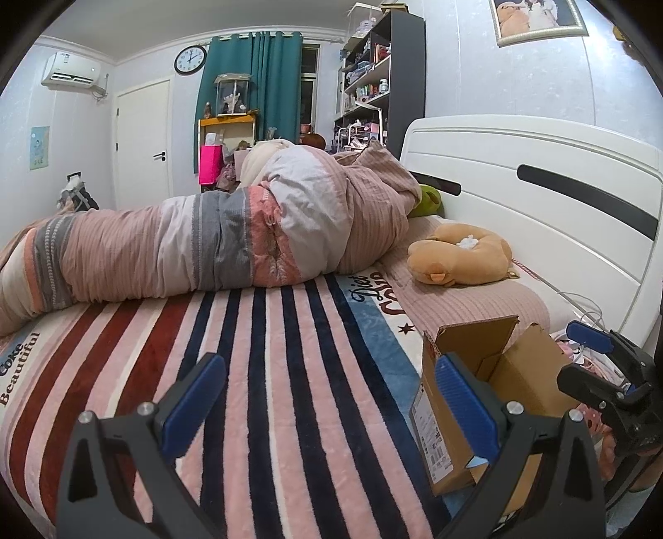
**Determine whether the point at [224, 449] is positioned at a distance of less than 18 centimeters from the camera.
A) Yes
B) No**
B) No

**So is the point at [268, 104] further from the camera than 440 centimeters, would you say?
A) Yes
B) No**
B) No

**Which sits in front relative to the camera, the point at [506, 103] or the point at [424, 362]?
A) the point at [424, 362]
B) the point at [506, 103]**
A) the point at [424, 362]

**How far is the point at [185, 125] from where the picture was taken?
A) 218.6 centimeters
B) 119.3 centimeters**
A) 218.6 centimeters

